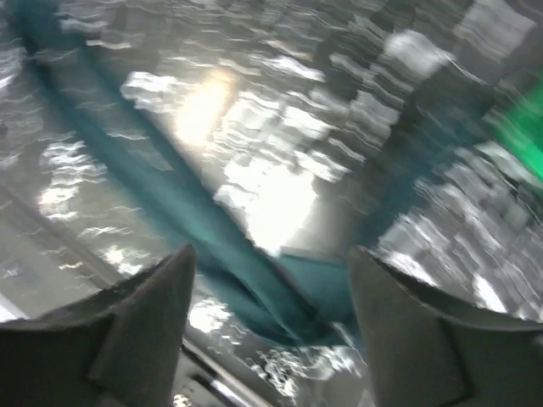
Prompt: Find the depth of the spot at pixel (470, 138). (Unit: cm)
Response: ~28.7 centimeters

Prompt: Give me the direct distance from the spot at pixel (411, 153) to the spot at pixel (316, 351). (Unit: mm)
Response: ~229 millimeters

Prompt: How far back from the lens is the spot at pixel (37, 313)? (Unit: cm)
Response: ~41.3 centimeters

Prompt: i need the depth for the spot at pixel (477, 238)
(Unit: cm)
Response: ~30.5 centimeters

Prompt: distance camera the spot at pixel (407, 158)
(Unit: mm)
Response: ~299 millimeters

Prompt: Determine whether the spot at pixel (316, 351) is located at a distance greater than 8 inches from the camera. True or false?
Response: True

